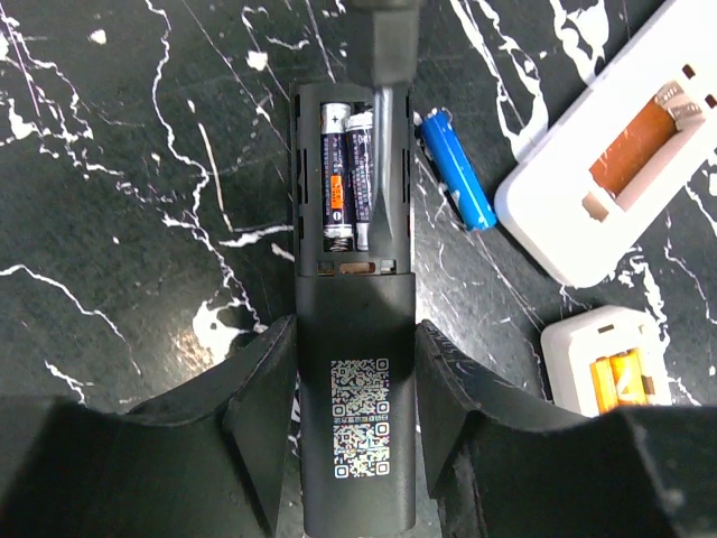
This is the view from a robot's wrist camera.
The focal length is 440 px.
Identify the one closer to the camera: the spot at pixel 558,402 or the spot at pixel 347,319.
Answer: spot at pixel 347,319
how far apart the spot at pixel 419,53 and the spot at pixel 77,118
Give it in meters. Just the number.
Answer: 0.115
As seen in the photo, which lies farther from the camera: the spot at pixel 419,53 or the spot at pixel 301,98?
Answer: spot at pixel 419,53
